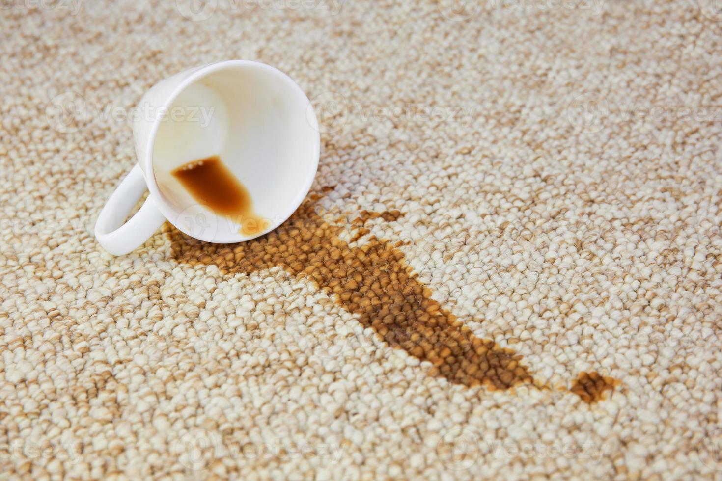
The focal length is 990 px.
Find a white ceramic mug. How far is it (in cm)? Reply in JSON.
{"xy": [225, 131], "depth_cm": 48.7}
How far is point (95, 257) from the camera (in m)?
0.47
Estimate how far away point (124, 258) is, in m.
0.47
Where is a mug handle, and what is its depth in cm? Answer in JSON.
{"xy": [120, 212], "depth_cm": 46.9}
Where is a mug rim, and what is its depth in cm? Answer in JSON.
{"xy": [167, 105], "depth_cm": 42.7}
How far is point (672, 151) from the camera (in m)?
0.52
